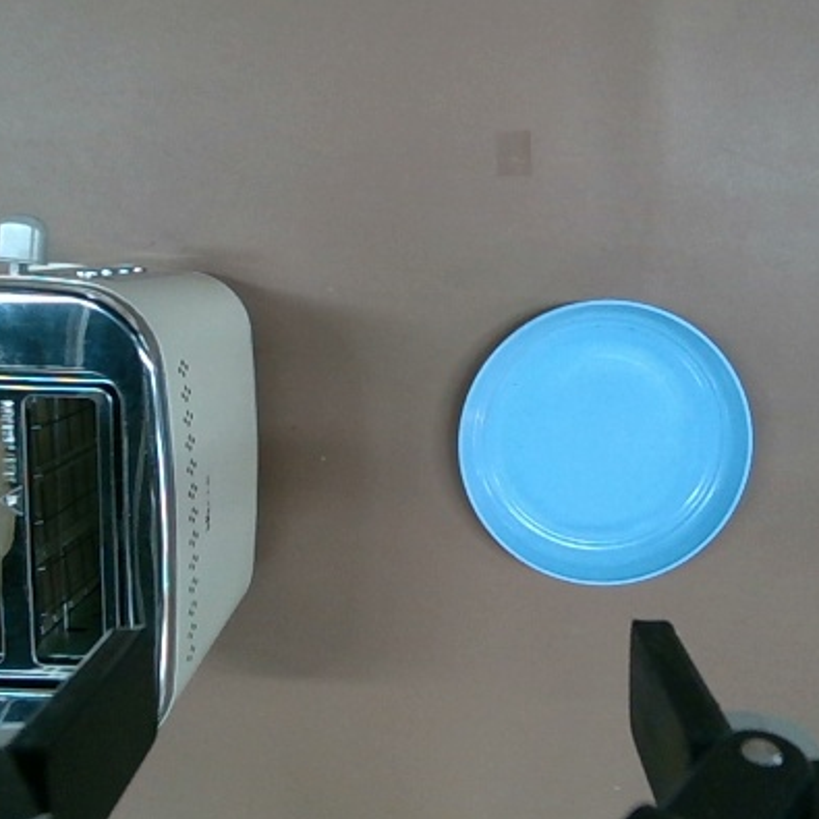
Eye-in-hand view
Ignoring left-right and up-down, how far ahead of the fingers along the gripper's axis is the toaster? Give it in m.
~0.219 m
Measured only along the gripper's pointing direction, how far away from the fingertips is the blue plate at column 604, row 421? Give it in m.
~0.395 m
Find the gripper displacement, left-right and up-down in the camera view, that aligns it with the toaster. Give it in m.
0.152 m left, then 0.027 m up
The blue plate is to the right of the end effector, true?
yes
